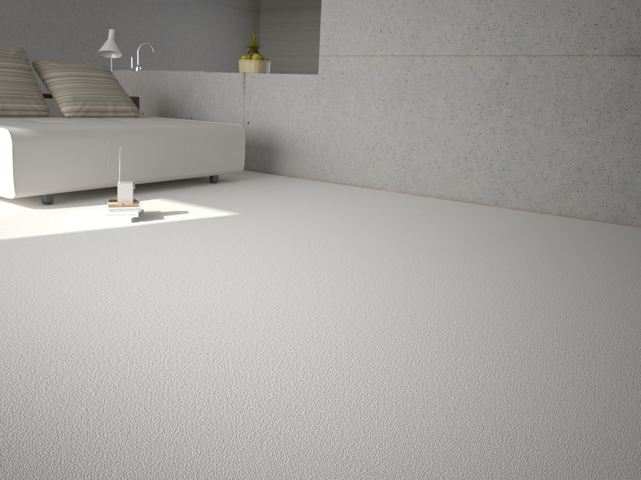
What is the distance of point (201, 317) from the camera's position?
217cm

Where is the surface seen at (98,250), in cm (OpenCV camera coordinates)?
(-110, 5, 296)

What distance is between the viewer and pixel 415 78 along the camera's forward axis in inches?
194

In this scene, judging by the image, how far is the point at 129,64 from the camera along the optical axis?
876cm

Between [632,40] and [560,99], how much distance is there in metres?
0.60

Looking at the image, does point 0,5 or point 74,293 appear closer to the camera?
point 74,293

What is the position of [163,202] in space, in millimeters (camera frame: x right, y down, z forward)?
(-1140, -278, 4280)

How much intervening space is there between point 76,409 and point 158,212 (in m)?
2.49

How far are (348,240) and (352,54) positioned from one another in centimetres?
249

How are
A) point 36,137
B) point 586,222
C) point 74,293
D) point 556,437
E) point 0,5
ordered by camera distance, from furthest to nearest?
point 0,5, point 586,222, point 36,137, point 74,293, point 556,437

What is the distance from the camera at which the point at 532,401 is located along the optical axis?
1.67 m

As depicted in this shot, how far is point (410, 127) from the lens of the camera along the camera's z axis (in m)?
5.03

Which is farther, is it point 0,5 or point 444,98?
point 0,5

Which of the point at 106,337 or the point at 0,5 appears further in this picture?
the point at 0,5

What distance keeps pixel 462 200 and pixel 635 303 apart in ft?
8.02

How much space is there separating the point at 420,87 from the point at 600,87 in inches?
55.6

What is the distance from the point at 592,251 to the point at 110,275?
261 cm

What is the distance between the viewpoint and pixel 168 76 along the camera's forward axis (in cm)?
667

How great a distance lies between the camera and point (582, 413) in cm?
162

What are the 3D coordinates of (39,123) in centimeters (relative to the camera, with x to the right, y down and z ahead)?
(-206, -86, 428)

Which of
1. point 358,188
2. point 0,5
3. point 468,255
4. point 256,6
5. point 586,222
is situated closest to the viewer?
point 468,255

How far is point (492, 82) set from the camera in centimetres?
456

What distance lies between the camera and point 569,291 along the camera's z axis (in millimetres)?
2640
